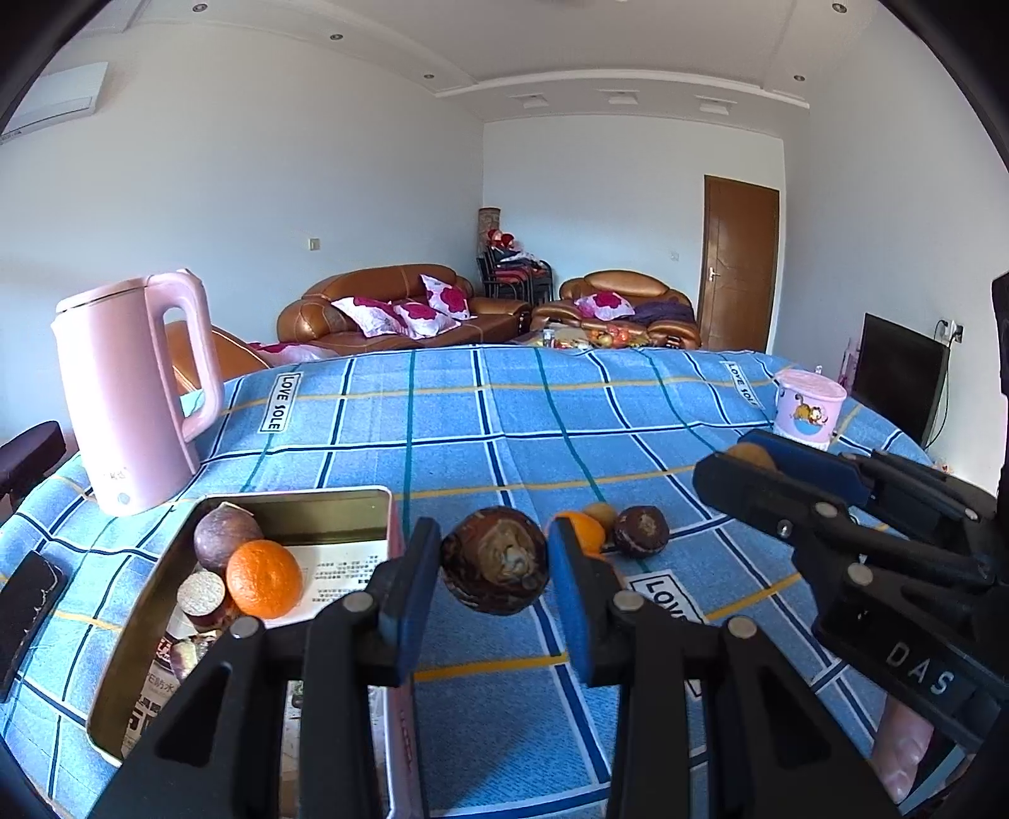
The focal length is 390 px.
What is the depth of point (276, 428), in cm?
37.1
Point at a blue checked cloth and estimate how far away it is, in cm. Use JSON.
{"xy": [460, 430], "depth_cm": 38.4}
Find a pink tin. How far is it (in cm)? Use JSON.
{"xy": [811, 399], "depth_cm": 33.4}
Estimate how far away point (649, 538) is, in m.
0.233
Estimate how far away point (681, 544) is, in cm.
24.8
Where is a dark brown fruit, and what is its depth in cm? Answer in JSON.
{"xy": [495, 552], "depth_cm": 11.4}
